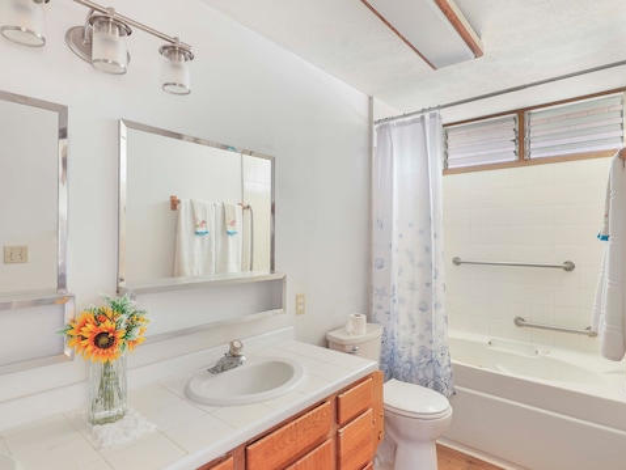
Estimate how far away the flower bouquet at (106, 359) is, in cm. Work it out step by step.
Endpoints: (105, 297), (104, 424)
True size ≈ 38.8 cm
Apparent size = √((105 − 104)² + (424 − 297)²) = 127 px
Focal length ≈ 360 px
Distance = focal length × true size / apparent size = 360 × 38.8 / 127 = 110.0 cm
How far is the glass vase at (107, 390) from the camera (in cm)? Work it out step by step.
Endpoints: (108, 361), (107, 424)
True size ≈ 19.1 cm
Apparent size = √((108 − 107)² + (424 − 361)²) = 63 px
Distance = focal length × true size / apparent size = 360 × 19.1 / 63 = 109.1 cm
